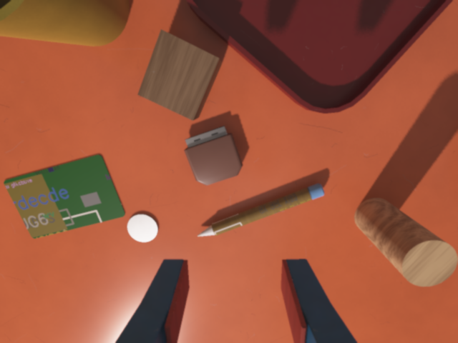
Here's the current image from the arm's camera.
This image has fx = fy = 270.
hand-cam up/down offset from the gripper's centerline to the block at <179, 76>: 3.6 inches up
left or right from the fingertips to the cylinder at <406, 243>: Right
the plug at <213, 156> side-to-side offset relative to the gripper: 0.6 inches to the left
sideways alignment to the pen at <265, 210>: 0.9 inches to the right
